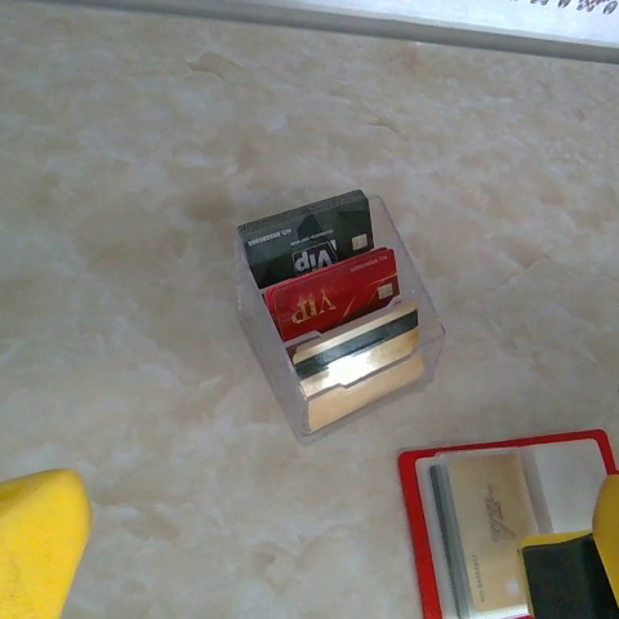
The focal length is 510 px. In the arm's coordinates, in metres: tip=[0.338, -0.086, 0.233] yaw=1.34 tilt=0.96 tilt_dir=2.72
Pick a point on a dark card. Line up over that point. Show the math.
Dark card: pixel (307, 239)
Spot straight below the gripper: (234, 550)
Gap right in the image ≈ 0.021 m
Gap up in the image ≈ 0.168 m
Image right, in the arm's axes = (cos(yaw), sin(yaw)) = (cos(1.34), sin(1.34)) = (0.229, 0.973)
Image up, in the arm's axes = (-sin(yaw), cos(yaw)) = (-0.973, 0.229)
Move = gap right × image right + gap up × image up = 0.021 × (0.229, 0.973) + 0.168 × (-0.973, 0.229) = (-0.159, 0.059) m
Target = tip + move = (0.338, -0.086) + (-0.159, 0.059) = (0.179, -0.027) m
Length of the move = √((-0.159)² + 0.059²) = 0.170 m
Lined up to begin with (within 0.02 m)? 0.170 ≥ 0.02, so no
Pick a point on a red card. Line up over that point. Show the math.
Red card: pixel (330, 299)
Spot straight below the gripper: (234, 550)
Gap right in the image ≈ 0.040 m
Gap up in the image ≈ 0.138 m
Image right, in the arm's axes = (cos(yaw), sin(yaw)) = (cos(1.34), sin(1.34)) = (0.229, 0.973)
Image up, in the arm's axes = (-sin(yaw), cos(yaw)) = (-0.973, 0.229)
Move = gap right × image right + gap up × image up = 0.040 × (0.229, 0.973) + 0.138 × (-0.973, 0.229) = (-0.125, 0.071) m
Target = tip + move = (0.338, -0.086) + (-0.125, 0.071) = (0.213, -0.015) m
Length of the move = √((-0.125)² + 0.071²) = 0.144 m
Lined up to begin with (within 0.02 m)? 0.144 ≥ 0.02, so no
